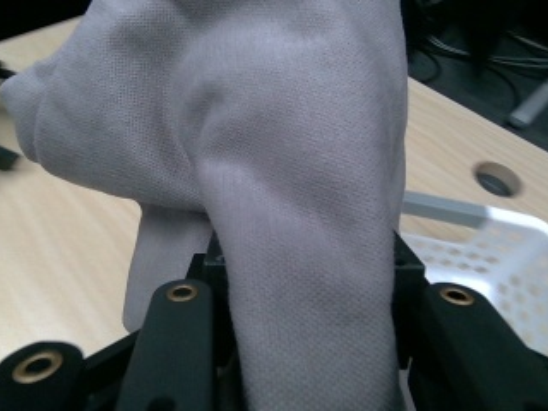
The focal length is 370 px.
Operator: From this vantage point, how far off is the fabric at (274, 172)?
Robot: 2.8 inches.
Operator: Compute the norm of the vector from the surface at (324, 214) to the fabric at (274, 172).
Robot: 0.5 inches.
Operator: What depth would a depth sensor at the camera report for the white perforated basket at (514, 257)?
Robot: 11.0 inches.
Operator: How far back is the surface at (451, 161) relative to the surface at (338, 28), as seen by the camera?
Robot: 12.3 inches.
